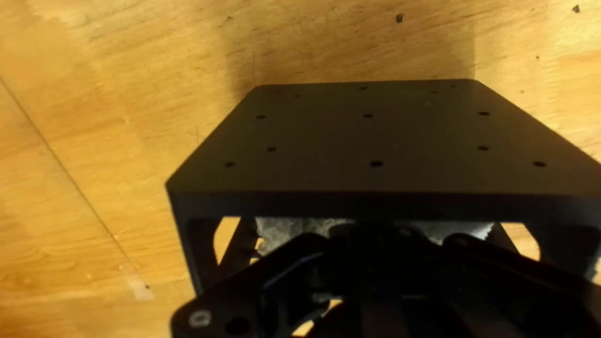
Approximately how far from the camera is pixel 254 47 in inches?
8.47

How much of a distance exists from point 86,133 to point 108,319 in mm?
214

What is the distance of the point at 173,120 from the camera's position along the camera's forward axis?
9.64 inches

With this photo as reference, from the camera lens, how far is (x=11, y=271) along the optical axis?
0.342 meters

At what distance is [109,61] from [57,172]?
4.40 inches

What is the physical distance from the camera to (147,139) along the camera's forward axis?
254 mm

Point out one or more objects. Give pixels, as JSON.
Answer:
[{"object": "towel", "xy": [290, 230]}]

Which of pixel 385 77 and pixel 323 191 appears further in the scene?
pixel 385 77

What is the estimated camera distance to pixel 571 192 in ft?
0.325

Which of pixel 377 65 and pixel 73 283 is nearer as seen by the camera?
pixel 377 65

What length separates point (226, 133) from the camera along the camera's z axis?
0.154 meters

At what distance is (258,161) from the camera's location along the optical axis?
127 mm

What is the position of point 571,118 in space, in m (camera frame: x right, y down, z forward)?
(0.167, -0.033, 0.213)

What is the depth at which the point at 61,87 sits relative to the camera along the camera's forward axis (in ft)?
0.797

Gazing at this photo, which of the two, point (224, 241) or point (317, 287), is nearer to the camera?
point (317, 287)

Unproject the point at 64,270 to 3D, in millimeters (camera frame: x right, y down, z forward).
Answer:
(-229, 96, 333)

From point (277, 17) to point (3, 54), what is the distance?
0.192m

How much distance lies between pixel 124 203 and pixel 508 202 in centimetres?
27.9
